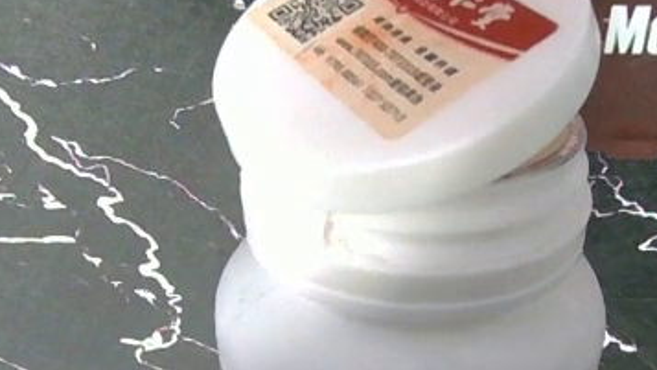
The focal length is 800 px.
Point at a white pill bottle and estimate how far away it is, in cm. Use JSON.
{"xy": [413, 312], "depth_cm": 8.1}
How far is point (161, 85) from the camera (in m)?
0.141
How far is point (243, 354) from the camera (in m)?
0.089
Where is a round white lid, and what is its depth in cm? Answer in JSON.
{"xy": [310, 150], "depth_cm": 7.2}
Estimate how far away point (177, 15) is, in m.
0.131
